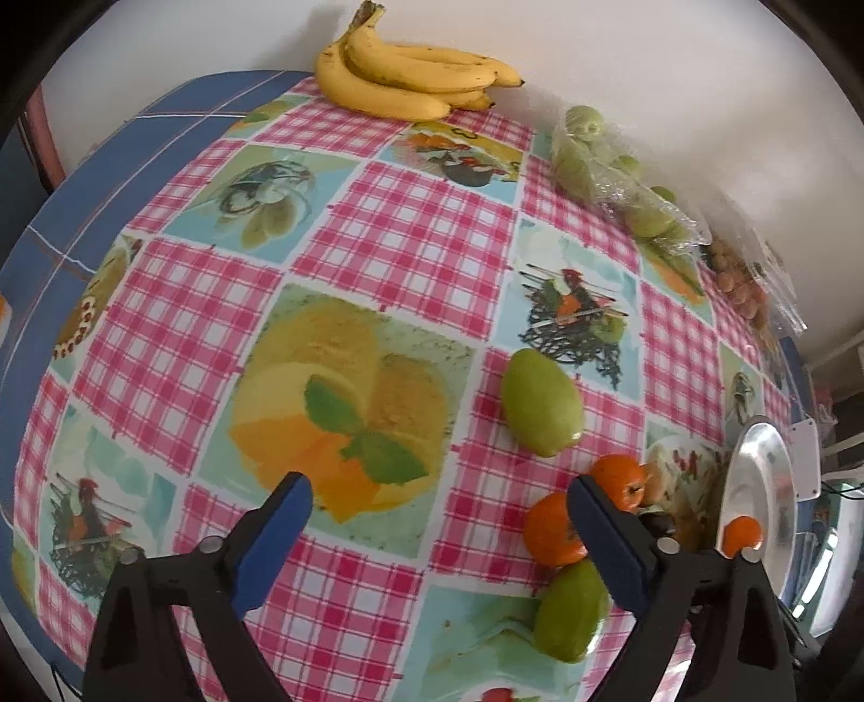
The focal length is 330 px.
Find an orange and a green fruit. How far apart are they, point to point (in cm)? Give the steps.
Orange: at (550, 537), depth ≈ 13.2 cm
Green fruit: at (541, 400), depth ≈ 14.7 cm
Difference in the image plane ≈ 6.2 cm
Depth difference = 14.7 − 13.2 = 1.5 cm
Distance = √(difference in the image plane² + depth difference²) = √(6.2² + 1.5²) = 6.4 cm
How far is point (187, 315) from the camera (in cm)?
15.1
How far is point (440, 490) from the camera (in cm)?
15.5
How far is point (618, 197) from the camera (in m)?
0.234
